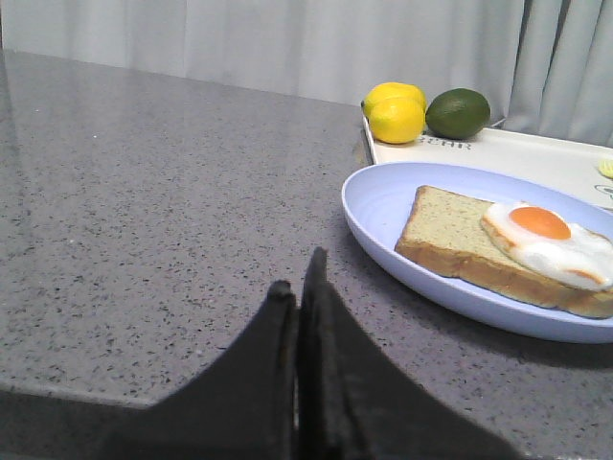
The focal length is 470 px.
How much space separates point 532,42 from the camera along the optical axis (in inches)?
28.10

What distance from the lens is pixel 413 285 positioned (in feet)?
0.864

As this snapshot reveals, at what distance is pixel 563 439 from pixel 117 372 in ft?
0.617

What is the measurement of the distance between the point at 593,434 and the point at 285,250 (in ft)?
0.610

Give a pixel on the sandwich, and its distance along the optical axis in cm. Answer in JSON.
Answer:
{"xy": [508, 251], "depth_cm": 29.0}

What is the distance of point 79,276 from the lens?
0.252 m

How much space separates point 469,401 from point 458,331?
0.051 meters

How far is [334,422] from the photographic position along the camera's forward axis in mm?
67

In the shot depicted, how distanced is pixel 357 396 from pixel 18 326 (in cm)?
20.0

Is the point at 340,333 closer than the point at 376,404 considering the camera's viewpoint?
No

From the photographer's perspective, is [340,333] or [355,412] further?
[340,333]

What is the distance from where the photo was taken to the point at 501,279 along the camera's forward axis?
0.287m

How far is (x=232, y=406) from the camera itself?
0.064m

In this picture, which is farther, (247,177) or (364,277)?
(247,177)

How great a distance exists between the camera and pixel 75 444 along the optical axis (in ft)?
0.590

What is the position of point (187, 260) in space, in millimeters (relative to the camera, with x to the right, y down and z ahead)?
(-72, 31, 280)

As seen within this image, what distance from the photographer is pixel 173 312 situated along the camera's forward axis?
0.772 ft

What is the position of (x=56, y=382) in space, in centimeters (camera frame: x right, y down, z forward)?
(-9.9, 6.9, 18.8)
